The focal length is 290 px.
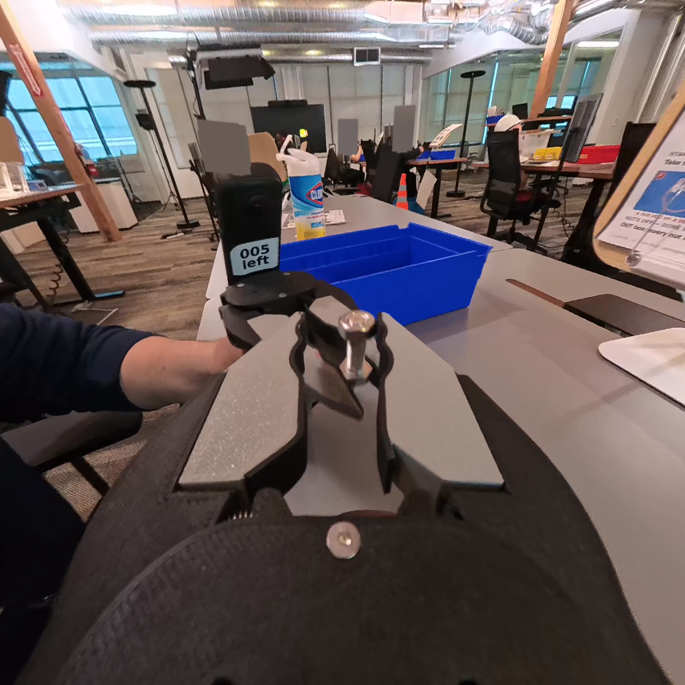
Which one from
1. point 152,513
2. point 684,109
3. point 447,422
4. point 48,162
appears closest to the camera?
point 152,513

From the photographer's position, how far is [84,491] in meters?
1.071

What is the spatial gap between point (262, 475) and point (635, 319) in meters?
0.586

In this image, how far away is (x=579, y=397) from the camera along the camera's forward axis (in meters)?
0.311

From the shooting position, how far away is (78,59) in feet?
13.494

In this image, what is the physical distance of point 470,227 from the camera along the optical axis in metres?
3.809

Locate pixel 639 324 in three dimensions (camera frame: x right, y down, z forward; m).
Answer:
(0.434, -0.027, 0.420)

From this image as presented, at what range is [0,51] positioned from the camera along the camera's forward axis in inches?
136.35

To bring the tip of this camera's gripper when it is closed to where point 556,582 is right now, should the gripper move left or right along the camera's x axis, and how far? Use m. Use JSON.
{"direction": "right", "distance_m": 0.036}

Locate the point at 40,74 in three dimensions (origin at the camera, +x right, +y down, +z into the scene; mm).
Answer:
(-3466, -3077, 3298)

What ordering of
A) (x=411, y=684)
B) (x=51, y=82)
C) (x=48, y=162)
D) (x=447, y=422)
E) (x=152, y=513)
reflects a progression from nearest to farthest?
(x=411, y=684) → (x=152, y=513) → (x=447, y=422) → (x=48, y=162) → (x=51, y=82)

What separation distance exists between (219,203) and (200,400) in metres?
0.157

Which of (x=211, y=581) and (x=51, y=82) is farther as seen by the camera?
(x=51, y=82)

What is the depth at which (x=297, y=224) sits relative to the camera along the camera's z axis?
769mm

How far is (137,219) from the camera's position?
16.328 ft

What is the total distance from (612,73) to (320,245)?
762.5cm

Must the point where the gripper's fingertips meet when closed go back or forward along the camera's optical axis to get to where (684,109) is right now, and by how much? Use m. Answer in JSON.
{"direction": "forward", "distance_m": 0.123}

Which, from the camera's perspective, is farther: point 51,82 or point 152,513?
point 51,82

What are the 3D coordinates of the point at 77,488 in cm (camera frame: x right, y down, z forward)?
(-100.0, 55.3, 108.5)

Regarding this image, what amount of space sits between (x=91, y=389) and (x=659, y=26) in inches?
327.73

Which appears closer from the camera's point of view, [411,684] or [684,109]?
[411,684]

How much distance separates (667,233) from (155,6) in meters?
6.353

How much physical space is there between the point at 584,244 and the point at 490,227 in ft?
3.856

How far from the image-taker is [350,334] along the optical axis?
0.134 meters

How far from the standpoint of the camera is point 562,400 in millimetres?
309

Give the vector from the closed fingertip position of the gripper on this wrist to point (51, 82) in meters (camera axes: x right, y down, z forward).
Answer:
(-4.626, -4.112, 4.417)

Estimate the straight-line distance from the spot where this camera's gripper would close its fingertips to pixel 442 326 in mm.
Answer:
330
